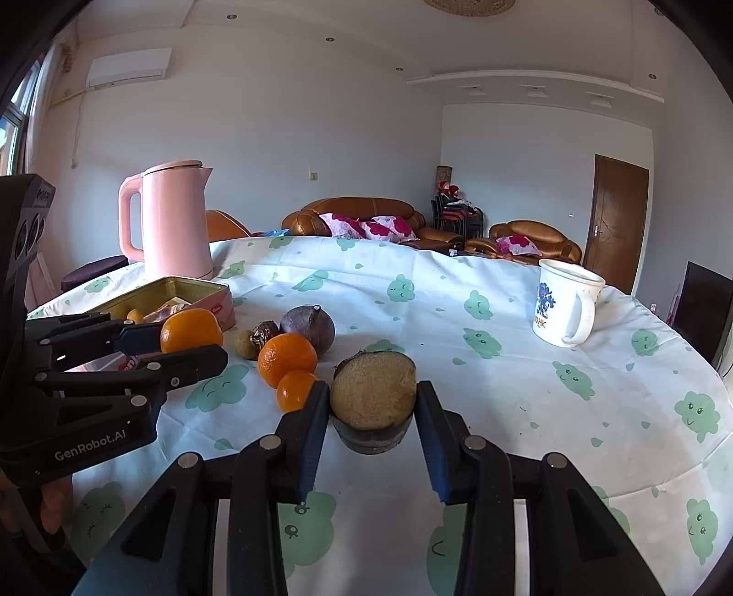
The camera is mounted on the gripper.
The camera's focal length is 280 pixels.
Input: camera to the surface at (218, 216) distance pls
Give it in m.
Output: approx. 1.352 m
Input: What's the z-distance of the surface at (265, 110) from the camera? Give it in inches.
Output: approx. 82.3 in
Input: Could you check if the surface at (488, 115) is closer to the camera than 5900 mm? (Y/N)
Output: Y
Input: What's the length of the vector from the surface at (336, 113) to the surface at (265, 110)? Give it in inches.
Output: approx. 36.0 in
